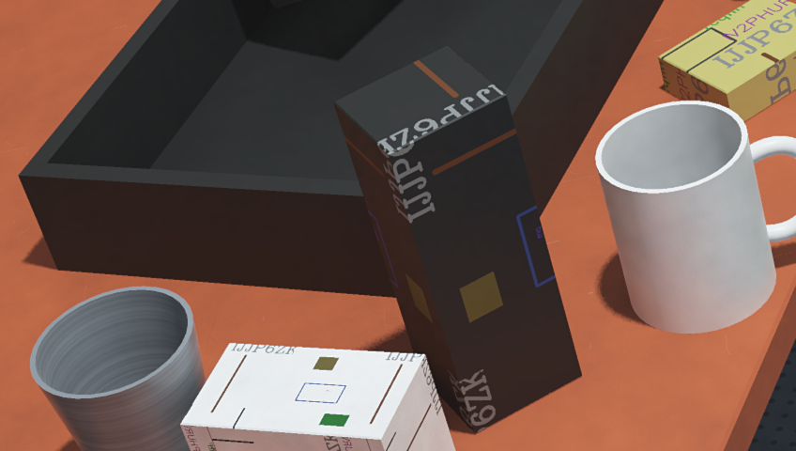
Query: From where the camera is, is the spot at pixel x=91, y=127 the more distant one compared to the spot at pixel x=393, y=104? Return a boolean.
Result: True
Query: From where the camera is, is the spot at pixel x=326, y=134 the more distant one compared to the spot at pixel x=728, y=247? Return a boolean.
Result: True
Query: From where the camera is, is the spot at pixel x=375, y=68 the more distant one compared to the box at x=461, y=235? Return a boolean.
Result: True
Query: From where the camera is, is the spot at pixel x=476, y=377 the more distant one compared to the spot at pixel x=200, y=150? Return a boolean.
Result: False
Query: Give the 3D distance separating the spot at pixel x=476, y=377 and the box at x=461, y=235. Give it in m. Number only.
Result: 0.09
